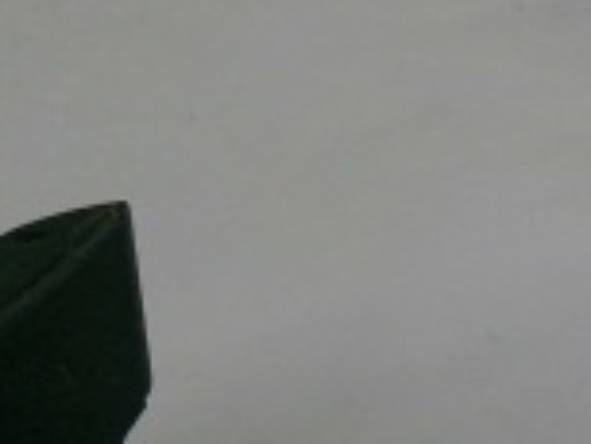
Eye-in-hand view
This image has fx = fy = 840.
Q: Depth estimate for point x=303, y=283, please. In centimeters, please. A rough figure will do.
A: 21
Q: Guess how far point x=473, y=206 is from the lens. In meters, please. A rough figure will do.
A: 0.23
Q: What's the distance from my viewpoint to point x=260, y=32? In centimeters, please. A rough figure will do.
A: 27
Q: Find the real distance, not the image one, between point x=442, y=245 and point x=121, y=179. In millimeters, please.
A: 85
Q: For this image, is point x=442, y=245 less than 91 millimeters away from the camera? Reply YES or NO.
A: NO
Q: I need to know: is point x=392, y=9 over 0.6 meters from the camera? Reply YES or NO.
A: NO
